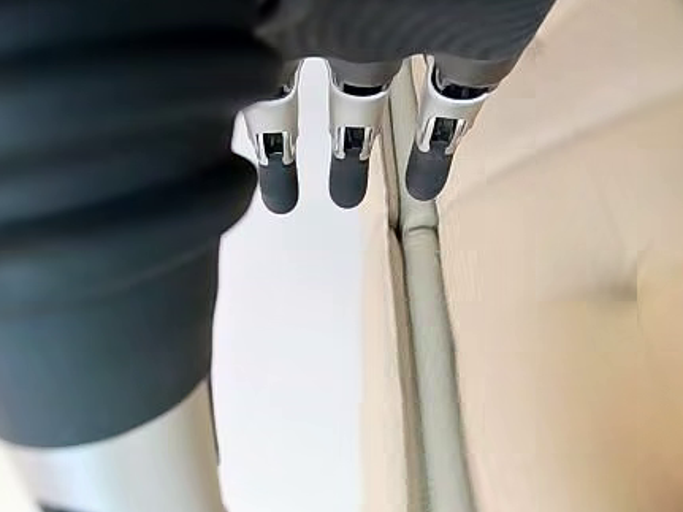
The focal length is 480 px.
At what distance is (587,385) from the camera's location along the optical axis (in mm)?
462

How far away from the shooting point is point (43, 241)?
0.046 meters

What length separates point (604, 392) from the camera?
0.452m

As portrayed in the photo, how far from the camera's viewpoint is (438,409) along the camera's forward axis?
1.850ft

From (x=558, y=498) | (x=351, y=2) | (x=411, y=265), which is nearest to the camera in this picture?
(x=351, y=2)

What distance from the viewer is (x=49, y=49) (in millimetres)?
40

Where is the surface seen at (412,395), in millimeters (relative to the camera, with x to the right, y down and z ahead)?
(85, 166, 581)

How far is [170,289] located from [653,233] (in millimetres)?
539

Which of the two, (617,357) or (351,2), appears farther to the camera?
(617,357)

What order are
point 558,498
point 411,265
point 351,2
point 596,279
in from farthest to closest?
point 411,265 > point 596,279 > point 558,498 > point 351,2

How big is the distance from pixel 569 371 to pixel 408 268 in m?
0.260

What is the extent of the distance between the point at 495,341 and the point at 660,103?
31.9 cm

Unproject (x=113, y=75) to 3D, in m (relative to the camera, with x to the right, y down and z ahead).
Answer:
(-0.021, -0.017, 0.043)

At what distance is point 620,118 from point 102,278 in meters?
0.640

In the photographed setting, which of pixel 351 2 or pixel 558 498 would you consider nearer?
pixel 351 2

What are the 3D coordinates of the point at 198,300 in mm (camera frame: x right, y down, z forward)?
(-18, 6, 61)

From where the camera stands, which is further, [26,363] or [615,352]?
[615,352]

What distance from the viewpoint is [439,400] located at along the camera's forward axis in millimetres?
570

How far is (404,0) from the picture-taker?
0.067 m

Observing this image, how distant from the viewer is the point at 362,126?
15.6 cm

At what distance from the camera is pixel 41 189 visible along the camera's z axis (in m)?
0.045

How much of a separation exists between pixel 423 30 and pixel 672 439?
0.458 metres

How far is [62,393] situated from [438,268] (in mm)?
647
